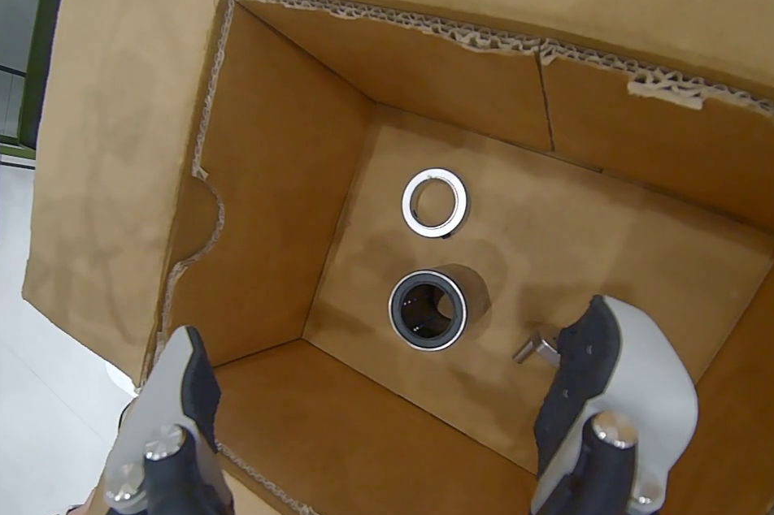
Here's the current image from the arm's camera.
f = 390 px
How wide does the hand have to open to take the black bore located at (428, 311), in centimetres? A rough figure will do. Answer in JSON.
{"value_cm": 5}
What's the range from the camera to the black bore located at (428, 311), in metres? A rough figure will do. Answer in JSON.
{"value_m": 0.27}
